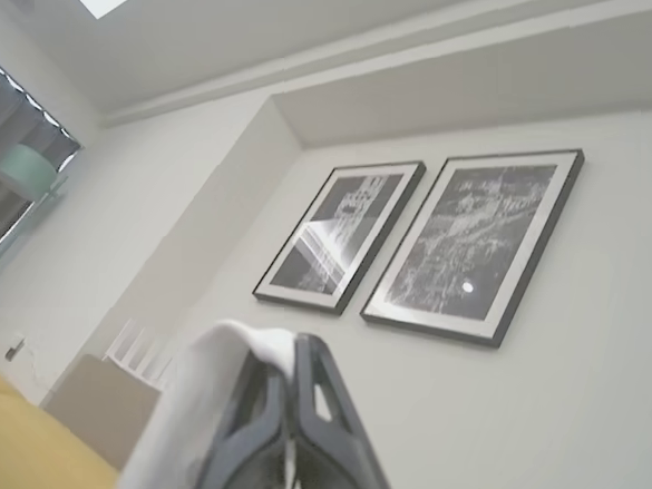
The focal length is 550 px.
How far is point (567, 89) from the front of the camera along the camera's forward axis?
63.63 inches

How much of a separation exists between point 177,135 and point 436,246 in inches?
64.53

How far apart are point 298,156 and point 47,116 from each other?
2072mm

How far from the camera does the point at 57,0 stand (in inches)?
118.18

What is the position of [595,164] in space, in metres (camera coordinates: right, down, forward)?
(0.699, -0.205, 1.491)

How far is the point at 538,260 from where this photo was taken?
137.0cm

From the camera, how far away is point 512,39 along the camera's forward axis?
1597 millimetres

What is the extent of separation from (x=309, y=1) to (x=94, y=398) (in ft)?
5.471

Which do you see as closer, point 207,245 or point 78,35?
point 207,245

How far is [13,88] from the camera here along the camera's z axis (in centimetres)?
337.9

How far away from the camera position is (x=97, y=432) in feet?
4.734

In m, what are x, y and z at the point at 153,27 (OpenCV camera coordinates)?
(-0.868, -1.087, 2.787)

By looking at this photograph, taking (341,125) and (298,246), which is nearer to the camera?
(298,246)

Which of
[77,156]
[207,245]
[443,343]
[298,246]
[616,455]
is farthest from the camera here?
[77,156]

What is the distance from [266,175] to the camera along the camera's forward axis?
91.33 inches

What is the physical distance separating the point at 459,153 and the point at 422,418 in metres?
0.940

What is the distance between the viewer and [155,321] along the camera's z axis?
6.460 ft

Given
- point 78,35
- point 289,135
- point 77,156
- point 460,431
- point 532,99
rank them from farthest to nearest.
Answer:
point 77,156 > point 78,35 > point 289,135 > point 532,99 > point 460,431

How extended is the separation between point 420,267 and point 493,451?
0.574 m

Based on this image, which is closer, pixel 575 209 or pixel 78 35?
pixel 575 209

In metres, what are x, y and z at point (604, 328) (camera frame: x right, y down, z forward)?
(0.580, 0.176, 1.160)

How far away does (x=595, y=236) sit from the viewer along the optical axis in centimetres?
133.4

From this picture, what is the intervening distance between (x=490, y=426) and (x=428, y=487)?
0.602 feet
